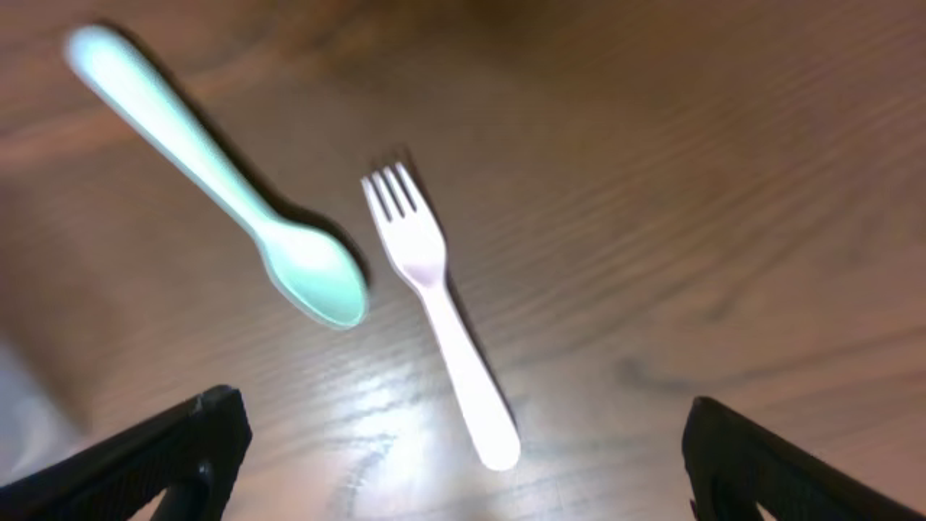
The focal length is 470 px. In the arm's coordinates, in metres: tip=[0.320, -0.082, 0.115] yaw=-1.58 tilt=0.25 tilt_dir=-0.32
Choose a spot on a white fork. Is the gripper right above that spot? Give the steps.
White fork: at (407, 223)
Spot straight below the gripper: (439, 281)
Error right in the image: about -0.014 m
Error up in the image: about 0.028 m
Image right, in the arm's axes = (cos(yaw), sin(yaw)) = (cos(-1.58), sin(-1.58)) = (-0.009, -1.000)
Image up, in the arm's axes = (-sin(yaw), cos(yaw)) = (1.000, -0.009)
Move = error right * image right + error up * image up = -0.014 * (-0.009, -1.000) + 0.028 * (1.000, -0.009) = (0.028, 0.014) m
Goal = tip + move = (0.320, -0.082) + (0.028, 0.014) = (0.348, -0.068) m
Distance to move = sqrt(0.028^2 + 0.014^2) = 0.031 m
Lined up (within 0.02 m)? 0.031 >= 0.02, so no
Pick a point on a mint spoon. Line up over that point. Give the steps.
Mint spoon: at (313, 269)
Spot straight below the gripper: (439, 281)
Error right in the image: about -0.056 m
Error up in the image: about 0.008 m
Image right, in the arm's axes = (cos(yaw), sin(yaw)) = (cos(-1.58), sin(-1.58)) = (-0.009, -1.000)
Image up, in the arm's axes = (-sin(yaw), cos(yaw)) = (1.000, -0.009)
Move = error right * image right + error up * image up = -0.056 * (-0.009, -1.000) + 0.008 * (1.000, -0.009) = (0.009, 0.056) m
Goal = tip + move = (0.320, -0.082) + (0.009, 0.056) = (0.329, -0.026) m
Distance to move = sqrt(0.009^2 + 0.056^2) = 0.057 m
Lined up already (within 0.02 m)? 0.057 >= 0.02, so no
